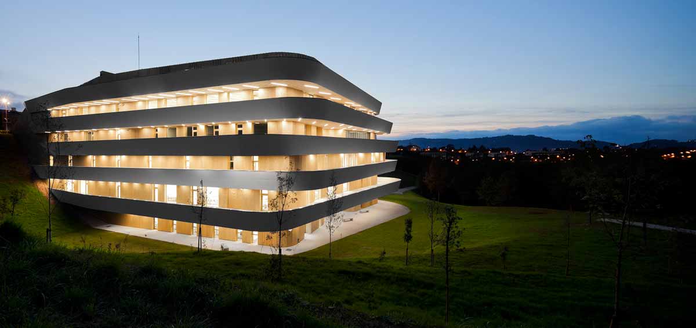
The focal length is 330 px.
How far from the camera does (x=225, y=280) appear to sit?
1216 cm

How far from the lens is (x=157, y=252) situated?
26.0 metres

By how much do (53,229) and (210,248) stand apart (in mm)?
19966

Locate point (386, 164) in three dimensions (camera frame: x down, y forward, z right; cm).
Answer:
(0, 5281, 612)

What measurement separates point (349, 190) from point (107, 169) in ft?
91.4

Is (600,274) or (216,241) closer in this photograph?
(600,274)

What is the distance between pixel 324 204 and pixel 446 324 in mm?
20765

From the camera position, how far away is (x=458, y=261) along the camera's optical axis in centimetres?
2434

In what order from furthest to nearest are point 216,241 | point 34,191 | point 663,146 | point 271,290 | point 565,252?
point 34,191
point 216,241
point 565,252
point 663,146
point 271,290

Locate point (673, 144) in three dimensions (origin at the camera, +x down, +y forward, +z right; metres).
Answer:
(-1.06, 17.91, 17.48)

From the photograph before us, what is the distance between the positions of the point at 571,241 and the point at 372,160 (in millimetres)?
28486

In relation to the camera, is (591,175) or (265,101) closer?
(591,175)

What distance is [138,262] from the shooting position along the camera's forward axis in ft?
42.0

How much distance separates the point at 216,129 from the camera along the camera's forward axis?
3206cm

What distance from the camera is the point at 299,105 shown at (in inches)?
1103

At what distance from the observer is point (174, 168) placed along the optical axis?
32969 mm

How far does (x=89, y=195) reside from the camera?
38156mm

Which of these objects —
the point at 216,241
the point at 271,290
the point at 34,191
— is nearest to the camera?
the point at 271,290

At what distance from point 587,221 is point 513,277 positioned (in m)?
27.0

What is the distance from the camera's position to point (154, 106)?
3578 centimetres

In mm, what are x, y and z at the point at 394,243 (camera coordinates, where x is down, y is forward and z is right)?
(7630, 31969, 4483)

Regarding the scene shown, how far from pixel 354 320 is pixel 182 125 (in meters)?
29.5

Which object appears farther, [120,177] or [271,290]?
[120,177]
